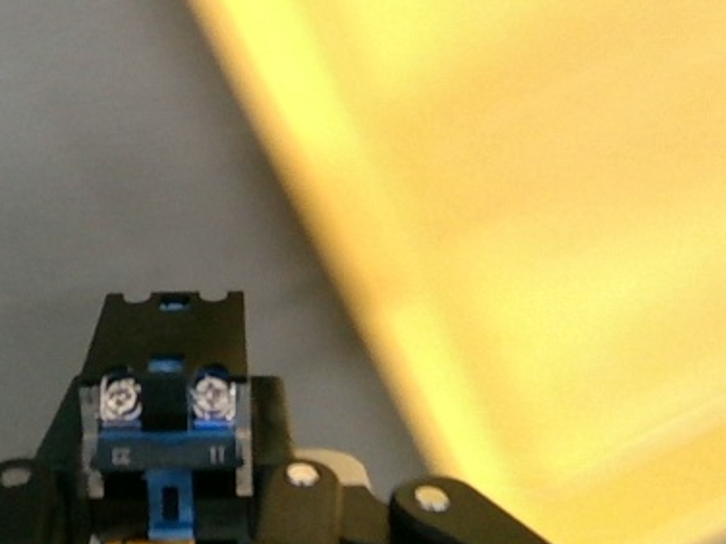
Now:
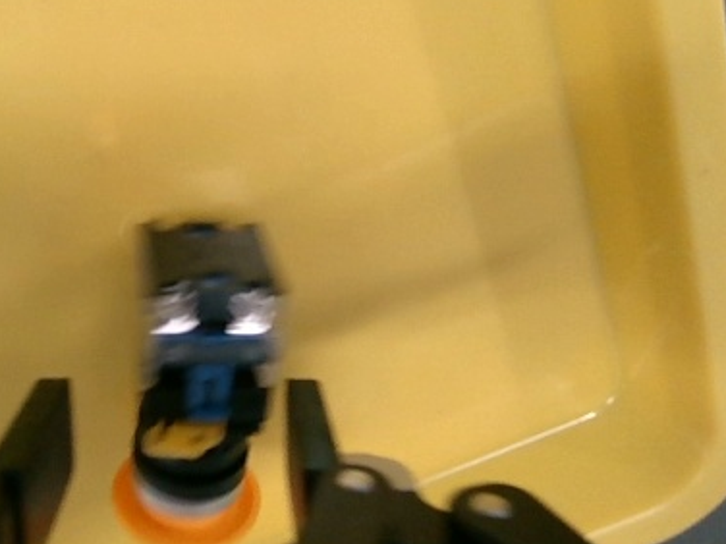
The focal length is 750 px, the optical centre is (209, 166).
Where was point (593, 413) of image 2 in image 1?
out of view
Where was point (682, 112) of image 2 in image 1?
out of view
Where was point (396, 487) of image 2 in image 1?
on the gripper
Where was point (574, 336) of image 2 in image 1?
out of view
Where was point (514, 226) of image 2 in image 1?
out of view
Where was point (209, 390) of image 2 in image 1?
moved
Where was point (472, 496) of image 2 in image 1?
on the gripper
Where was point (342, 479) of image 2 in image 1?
on the gripper
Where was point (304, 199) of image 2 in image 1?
out of view
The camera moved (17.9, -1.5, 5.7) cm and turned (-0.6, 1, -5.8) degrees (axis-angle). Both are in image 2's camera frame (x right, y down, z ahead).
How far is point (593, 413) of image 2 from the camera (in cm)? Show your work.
Match in image 1: out of view, so can't triangulate
Estimated depth ~ 22.4 cm
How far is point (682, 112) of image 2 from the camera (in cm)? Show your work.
Match in image 1: out of view, so can't triangulate
Estimated depth ~ 16.9 cm
